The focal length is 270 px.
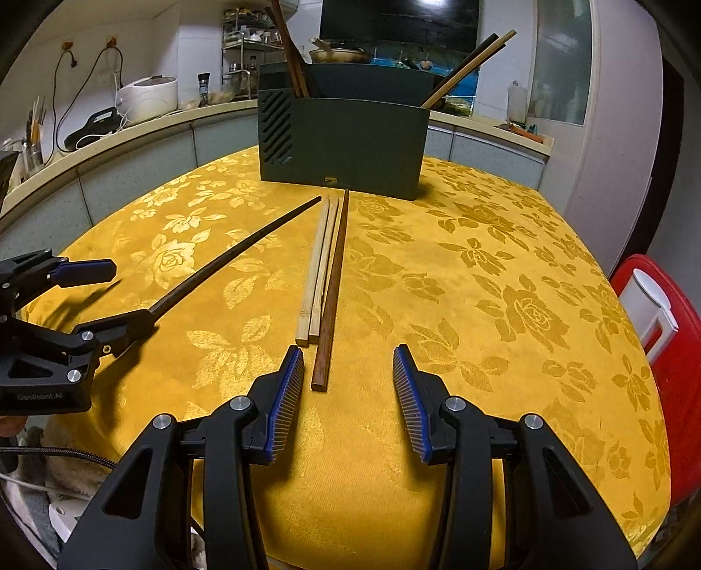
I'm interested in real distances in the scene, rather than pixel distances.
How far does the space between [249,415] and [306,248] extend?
0.504ft

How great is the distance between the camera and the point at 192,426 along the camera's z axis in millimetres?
70

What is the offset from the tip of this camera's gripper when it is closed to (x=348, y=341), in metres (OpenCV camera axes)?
(-0.001, -0.008, 0.014)

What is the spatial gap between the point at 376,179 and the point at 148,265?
0.259m

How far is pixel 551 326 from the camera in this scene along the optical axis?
0.521ft

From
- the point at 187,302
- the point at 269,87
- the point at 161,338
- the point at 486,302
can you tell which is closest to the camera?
the point at 161,338

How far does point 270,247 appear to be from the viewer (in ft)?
0.684

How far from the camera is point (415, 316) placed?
16.1cm

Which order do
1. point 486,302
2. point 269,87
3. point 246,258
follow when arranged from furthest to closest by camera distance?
1. point 269,87
2. point 246,258
3. point 486,302

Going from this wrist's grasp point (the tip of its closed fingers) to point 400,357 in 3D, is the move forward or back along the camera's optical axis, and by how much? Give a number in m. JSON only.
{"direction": "back", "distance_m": 0.018}

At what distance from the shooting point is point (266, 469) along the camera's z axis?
0.088 m

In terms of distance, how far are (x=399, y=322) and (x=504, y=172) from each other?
100.5 centimetres

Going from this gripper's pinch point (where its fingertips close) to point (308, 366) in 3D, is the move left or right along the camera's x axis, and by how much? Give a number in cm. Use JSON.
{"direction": "left", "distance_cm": 2.1}

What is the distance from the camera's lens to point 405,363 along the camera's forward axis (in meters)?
0.105

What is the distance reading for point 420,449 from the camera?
0.222ft

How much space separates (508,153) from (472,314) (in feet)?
3.170

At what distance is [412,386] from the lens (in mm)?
89

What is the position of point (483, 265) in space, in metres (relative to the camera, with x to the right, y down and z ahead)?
(0.116, -0.019, 0.212)

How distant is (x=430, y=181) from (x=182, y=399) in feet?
1.332

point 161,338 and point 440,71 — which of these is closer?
point 161,338

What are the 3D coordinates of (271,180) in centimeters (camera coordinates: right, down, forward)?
(-10.3, -14.5, 33.6)

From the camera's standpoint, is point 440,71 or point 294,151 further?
point 440,71

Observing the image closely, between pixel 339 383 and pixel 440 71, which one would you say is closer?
pixel 339 383

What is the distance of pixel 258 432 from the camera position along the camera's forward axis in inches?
2.71

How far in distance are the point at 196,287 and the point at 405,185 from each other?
0.815 feet

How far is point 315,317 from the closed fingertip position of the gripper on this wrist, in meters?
0.034

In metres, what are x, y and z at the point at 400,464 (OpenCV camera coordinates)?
(0.022, 0.073, 0.094)
